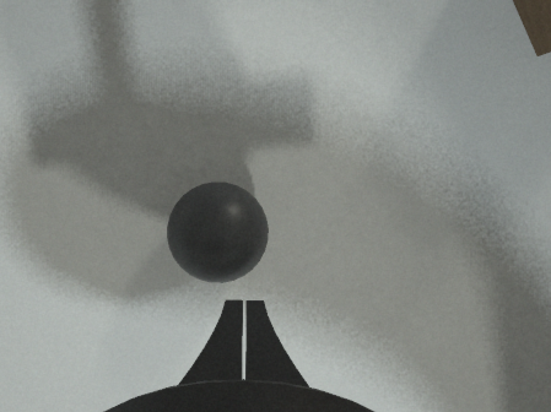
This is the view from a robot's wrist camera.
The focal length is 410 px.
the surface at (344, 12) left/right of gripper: Right.
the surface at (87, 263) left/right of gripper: Left.
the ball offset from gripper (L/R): Left: 10mm.
